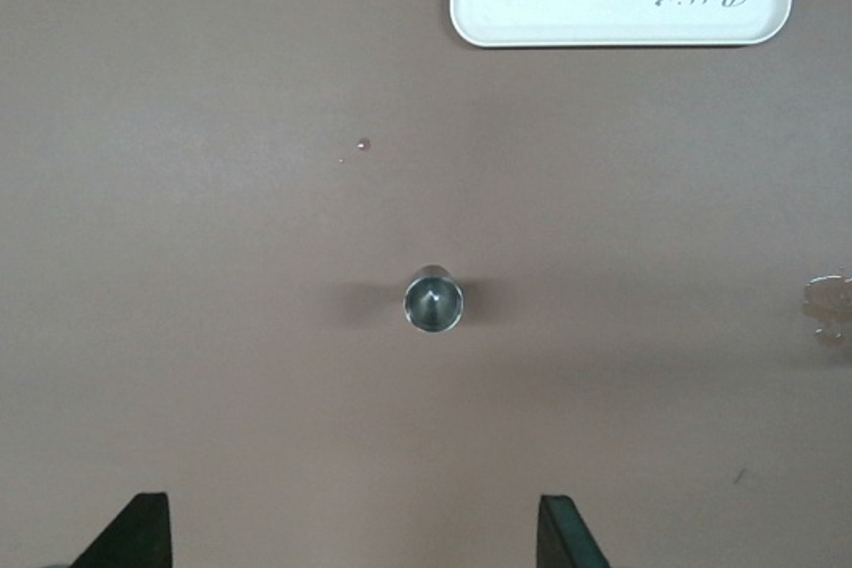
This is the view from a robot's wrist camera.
Please say whether the jigger at <433, 300> lies to the right of the robot's hand.
A. Yes
B. No
-> A.
In the gripper frame, what's the up/down move from the current aim to the jigger at <433, 300>?
A. down: 2.8 cm
B. up: 2.8 cm
-> B.
Is the jigger at <433, 300> beyond where the jaws end up after a 59 cm advance along their pointing direction?
A. Yes
B. No
-> B.
